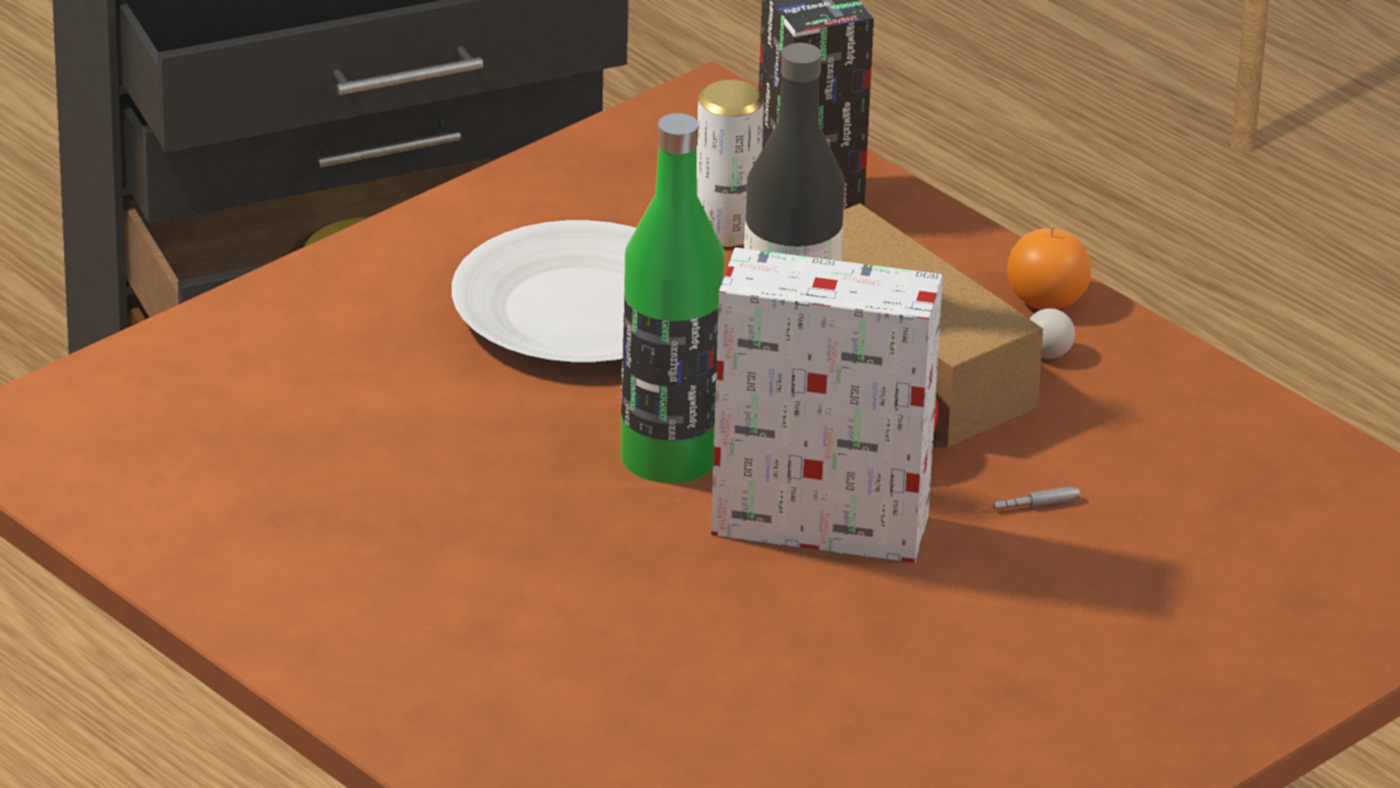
What distance is there between the bottle located at 671,321 and the box located at 825,404?
Answer: Approx. 0.14 metres
What distance is there between the plate located at 548,290 and the ball located at 1054,332?
Answer: Approx. 0.41 metres
What distance is there between the spot at pixel 750,388 and the spot at pixel 763,207?
Answer: Approx. 0.19 metres
What distance is there between the spot at pixel 891,380 and the spot at pixel 635,188?
Answer: Approx. 0.58 metres
What distance is there between the spot at pixel 271,416 and the spot at pixel 760,393?
Answer: Approx. 0.43 metres
distance camera the plate located at 548,290
Answer: Approx. 4.48 metres
